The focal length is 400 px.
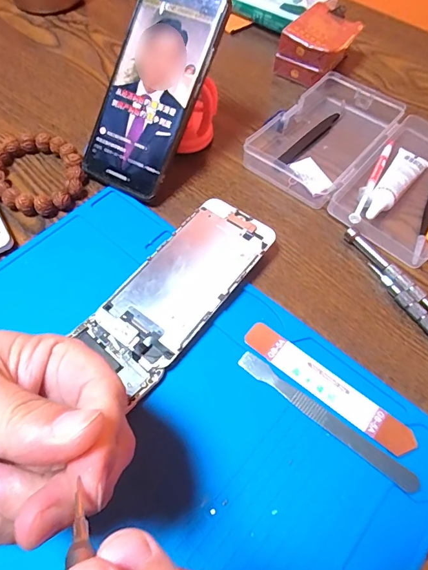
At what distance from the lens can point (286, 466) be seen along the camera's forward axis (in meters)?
0.232

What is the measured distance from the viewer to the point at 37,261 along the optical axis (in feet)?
1.001

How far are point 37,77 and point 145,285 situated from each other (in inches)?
11.85

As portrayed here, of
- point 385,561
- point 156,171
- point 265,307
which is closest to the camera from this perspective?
point 385,561

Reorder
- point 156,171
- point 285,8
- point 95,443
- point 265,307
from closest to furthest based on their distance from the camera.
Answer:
1. point 95,443
2. point 265,307
3. point 156,171
4. point 285,8

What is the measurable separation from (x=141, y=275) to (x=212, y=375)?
3.42 inches

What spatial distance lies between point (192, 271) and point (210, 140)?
151 millimetres

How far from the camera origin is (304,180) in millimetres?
351

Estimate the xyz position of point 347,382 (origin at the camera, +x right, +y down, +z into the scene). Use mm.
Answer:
(86, 63, 258)

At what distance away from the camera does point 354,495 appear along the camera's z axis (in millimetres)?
225

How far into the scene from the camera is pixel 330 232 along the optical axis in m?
0.326

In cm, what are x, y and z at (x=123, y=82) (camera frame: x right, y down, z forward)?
(-7.4, -16.6, 32.7)

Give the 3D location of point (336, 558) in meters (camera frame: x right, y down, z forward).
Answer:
(0.064, 0.143, 0.208)

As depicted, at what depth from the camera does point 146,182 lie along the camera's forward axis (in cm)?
32.6

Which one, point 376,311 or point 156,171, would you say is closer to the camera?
point 376,311

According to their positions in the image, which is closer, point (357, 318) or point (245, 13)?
point (357, 318)

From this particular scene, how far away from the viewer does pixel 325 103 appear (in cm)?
41.4

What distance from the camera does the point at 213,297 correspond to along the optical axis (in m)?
0.274

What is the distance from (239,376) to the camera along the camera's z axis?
0.260 m

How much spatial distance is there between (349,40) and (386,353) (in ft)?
1.100

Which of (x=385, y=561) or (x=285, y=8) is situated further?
(x=285, y=8)

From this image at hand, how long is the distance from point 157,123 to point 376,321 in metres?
0.226

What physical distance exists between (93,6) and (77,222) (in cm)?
35.8
